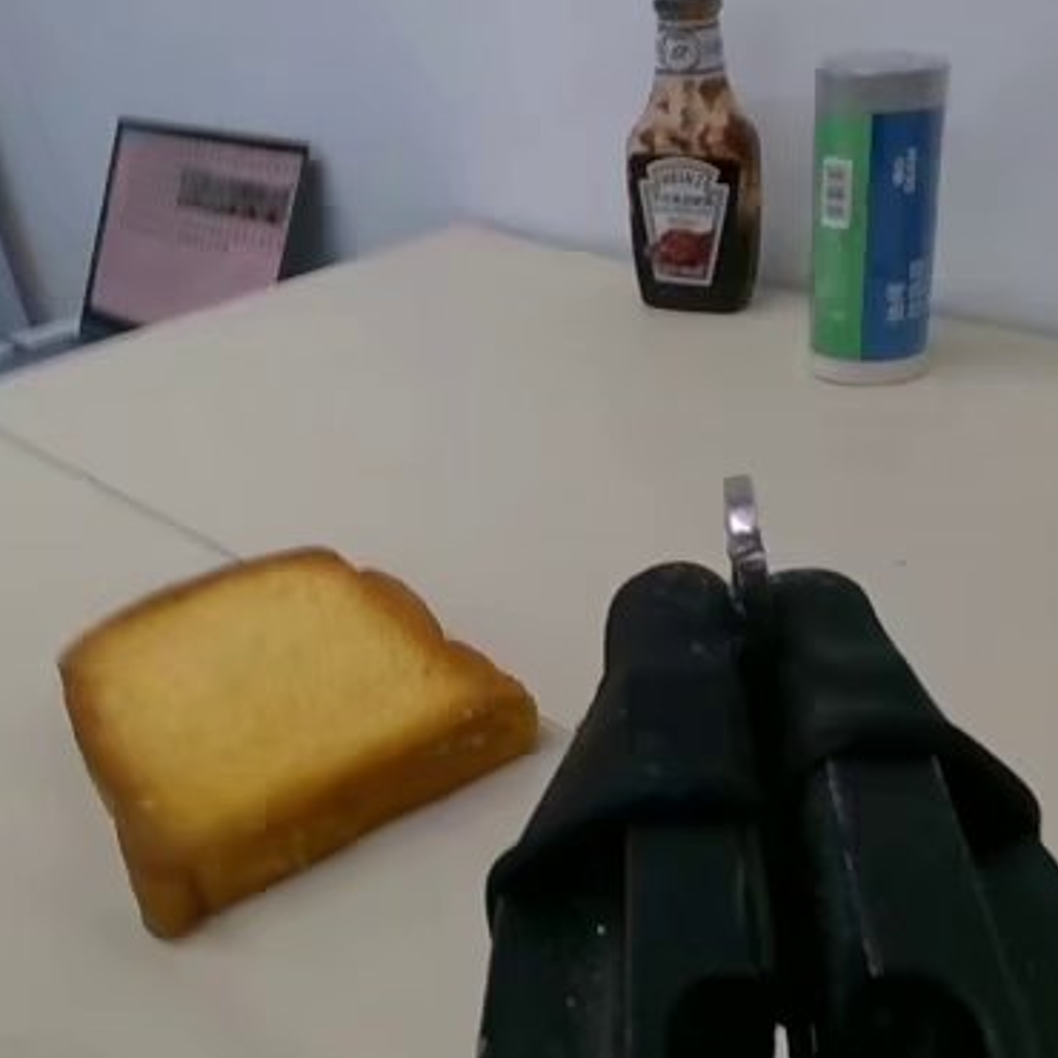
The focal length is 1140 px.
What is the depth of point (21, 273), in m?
1.414
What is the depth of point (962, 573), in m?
0.397
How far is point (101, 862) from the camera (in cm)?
29.9
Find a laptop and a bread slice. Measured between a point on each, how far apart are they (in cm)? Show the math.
Laptop: pixel (195, 224), depth: about 101.6 cm
Bread slice: pixel (273, 704), depth: about 32.1 cm
Offset across the image: about 43.1 cm
Depth offset = 101.6 - 32.1 = 69.5 cm
Total distance = sqrt(offset across the image^2 + depth offset^2) = sqrt(43.1^2 + 69.5^2) = 81.8 cm
